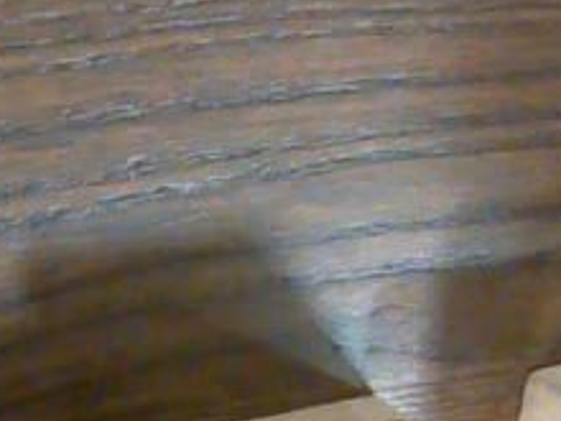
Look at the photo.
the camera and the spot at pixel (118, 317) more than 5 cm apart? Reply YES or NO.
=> YES
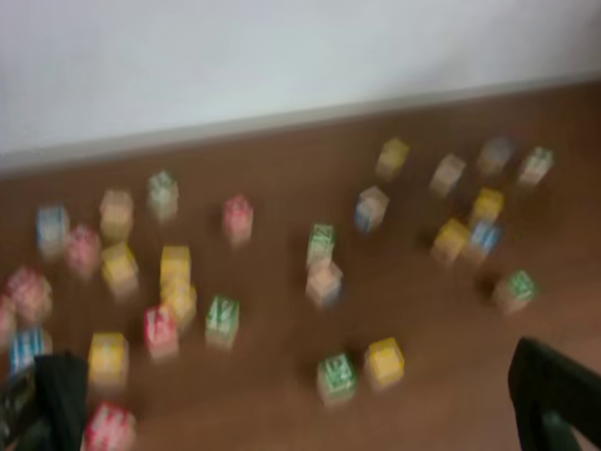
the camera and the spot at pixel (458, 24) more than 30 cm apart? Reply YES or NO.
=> YES
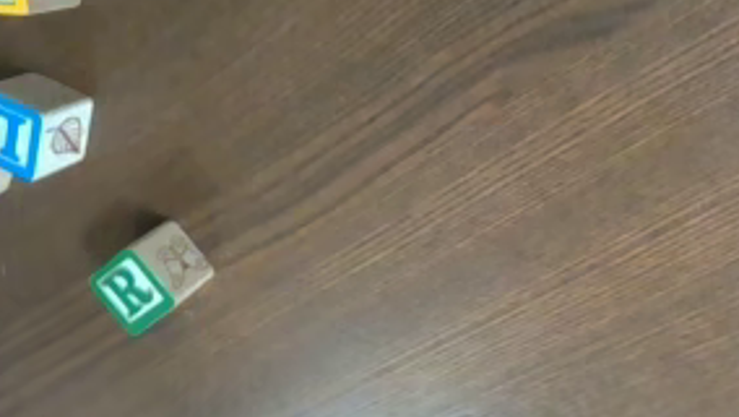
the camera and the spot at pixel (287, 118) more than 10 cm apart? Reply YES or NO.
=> YES
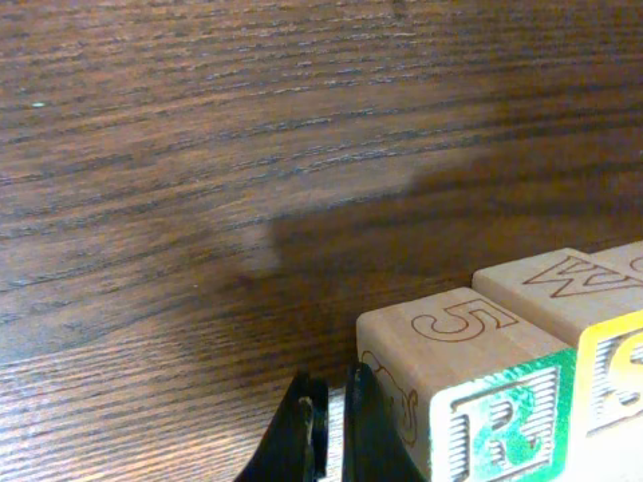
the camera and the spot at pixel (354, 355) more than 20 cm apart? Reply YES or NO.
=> NO
